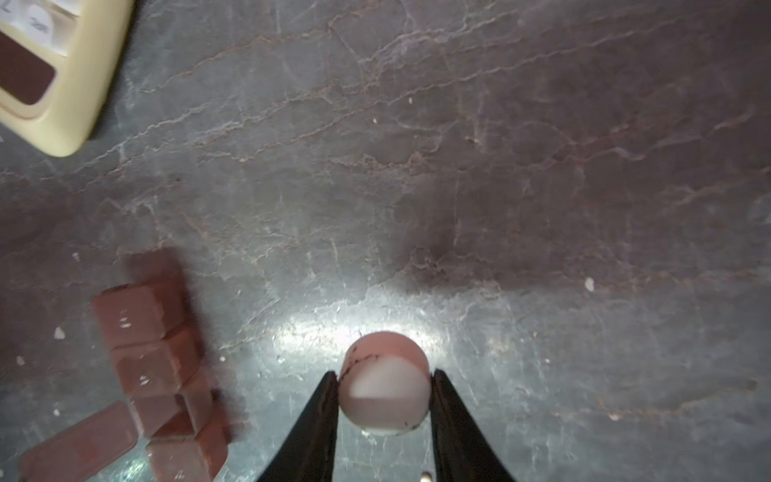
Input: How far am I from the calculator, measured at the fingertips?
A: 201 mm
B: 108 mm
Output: A
